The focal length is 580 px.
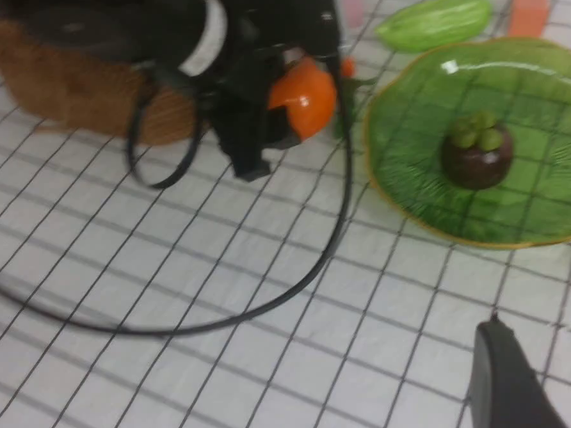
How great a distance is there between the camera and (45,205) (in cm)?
61.5

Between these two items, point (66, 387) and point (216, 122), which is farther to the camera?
point (66, 387)

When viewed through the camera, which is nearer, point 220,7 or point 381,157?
point 220,7

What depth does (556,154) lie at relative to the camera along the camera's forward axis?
1.758 feet

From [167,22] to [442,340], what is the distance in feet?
1.001

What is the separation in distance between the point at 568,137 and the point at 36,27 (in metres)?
0.470

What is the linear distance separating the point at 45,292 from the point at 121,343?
100mm

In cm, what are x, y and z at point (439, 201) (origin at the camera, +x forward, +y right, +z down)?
(52.7, 14.2, -1.1)

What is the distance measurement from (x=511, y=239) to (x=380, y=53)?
0.943 ft

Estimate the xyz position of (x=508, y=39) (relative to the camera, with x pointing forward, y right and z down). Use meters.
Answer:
(0.580, 0.226, -0.177)

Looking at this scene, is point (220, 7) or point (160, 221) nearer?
point (220, 7)

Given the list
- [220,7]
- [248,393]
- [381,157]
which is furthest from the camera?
[381,157]

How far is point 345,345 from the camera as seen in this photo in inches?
18.22

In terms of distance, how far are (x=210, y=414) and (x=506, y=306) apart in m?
0.248

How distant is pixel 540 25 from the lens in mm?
609

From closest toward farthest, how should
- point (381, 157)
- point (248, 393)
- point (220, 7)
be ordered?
point (220, 7), point (248, 393), point (381, 157)

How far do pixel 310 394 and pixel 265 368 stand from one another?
0.139 ft

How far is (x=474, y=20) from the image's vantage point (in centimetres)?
62.4

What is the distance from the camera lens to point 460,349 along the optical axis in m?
0.443

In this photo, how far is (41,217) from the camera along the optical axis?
0.606 meters

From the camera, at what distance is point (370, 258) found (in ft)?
1.660

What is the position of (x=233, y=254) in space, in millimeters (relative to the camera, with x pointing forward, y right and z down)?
(536, -48, 37)

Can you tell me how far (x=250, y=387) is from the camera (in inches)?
18.02
